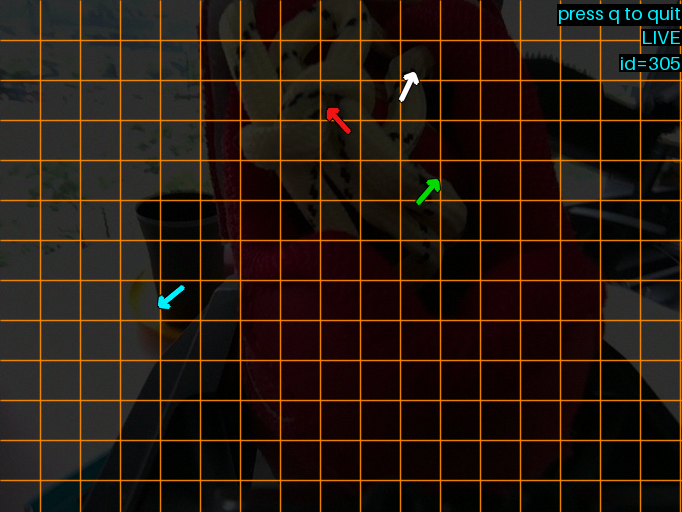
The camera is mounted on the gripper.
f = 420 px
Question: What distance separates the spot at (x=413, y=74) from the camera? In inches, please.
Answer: 3

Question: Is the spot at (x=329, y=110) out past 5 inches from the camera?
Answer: No

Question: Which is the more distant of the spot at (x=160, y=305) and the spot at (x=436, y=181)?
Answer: spot at (x=160, y=305)

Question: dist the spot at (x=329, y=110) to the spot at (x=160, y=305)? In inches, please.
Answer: 16

